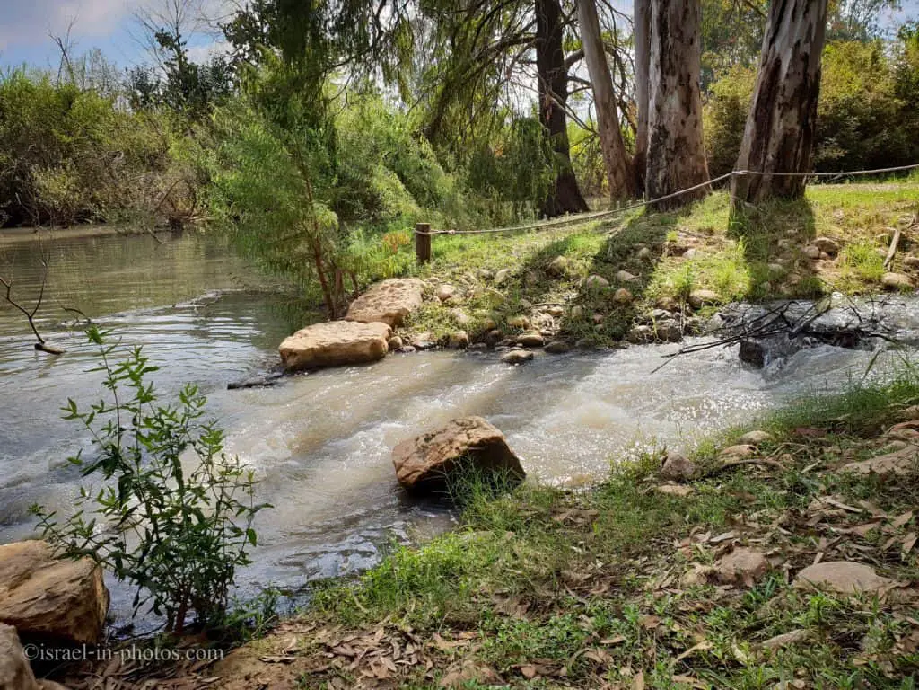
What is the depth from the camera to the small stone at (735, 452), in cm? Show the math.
Edge pixels: (721, 452), (754, 451)
Physical size across the view ≈ 18.5 cm
Size in pixels = √((754 - 721)² + (452 - 451)²) = 33 px
Focal length ≈ 660 px
Distance from the camera = focal length · physical size / size in pixels = 660 · 18.5 / 33 = 370.0 cm
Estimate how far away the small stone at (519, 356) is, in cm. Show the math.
Edge pixels: (501, 359), (534, 355)
Physical size across the view ≈ 33.5 cm
Size in pixels = √((534 - 501)² + (359 - 355)²) = 33 px
Distance from the camera = focal length · physical size / size in pixels = 660 · 33.5 / 33 = 670.0 cm
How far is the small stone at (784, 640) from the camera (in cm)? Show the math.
Edge pixels: (762, 646), (808, 631)
Physical size across the view ≈ 14.5 cm
Size in pixels = √((808 - 762)² + (646 - 631)²) = 48 px
Distance from the camera = focal length · physical size / size in pixels = 660 · 14.5 / 48 = 199.4 cm
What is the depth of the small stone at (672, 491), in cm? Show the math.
Edge pixels: (655, 487), (693, 492)
Physical size across the view ≈ 19.0 cm
Size in pixels = √((693 - 655)² + (492 - 487)²) = 38 px
Distance from the camera = focal length · physical size / size in pixels = 660 · 19.0 / 38 = 330.0 cm
